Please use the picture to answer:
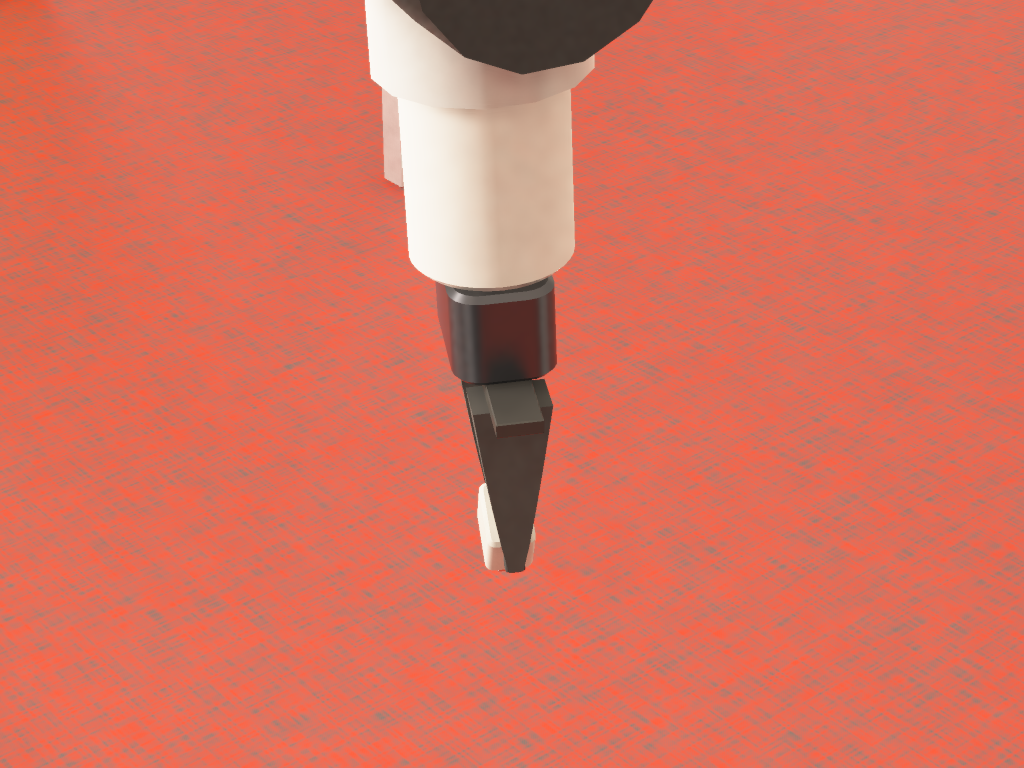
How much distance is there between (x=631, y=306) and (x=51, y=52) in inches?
52.39

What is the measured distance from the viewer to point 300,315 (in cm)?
292.1

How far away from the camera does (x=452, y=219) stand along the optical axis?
2.524ft

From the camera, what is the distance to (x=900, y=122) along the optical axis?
349.0 cm

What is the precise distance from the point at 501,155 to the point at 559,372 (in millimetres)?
2038

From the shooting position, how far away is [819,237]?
3.130 metres

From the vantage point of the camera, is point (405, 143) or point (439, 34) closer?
point (439, 34)

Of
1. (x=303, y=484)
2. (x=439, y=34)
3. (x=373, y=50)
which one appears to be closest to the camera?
(x=439, y=34)

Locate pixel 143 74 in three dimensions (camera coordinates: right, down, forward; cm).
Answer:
(-62.3, -52.3, 365.5)

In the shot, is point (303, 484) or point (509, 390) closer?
point (509, 390)

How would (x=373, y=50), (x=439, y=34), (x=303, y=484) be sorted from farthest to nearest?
(x=303, y=484)
(x=373, y=50)
(x=439, y=34)

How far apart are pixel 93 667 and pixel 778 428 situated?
905 mm

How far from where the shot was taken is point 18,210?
10.495 ft

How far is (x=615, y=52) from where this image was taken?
3748mm

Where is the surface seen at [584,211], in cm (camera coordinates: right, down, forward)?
(10.7, -25.6, 320.2)

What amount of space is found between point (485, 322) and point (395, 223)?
2395 mm

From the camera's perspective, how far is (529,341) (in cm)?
79.2

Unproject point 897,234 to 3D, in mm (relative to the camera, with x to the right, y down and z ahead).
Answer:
(560, -217, 3139)

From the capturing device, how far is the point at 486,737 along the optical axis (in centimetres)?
216.0

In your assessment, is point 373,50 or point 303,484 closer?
point 373,50

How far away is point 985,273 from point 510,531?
2.305 meters

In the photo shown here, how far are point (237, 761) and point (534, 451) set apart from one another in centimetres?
138.8

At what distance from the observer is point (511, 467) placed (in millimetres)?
816
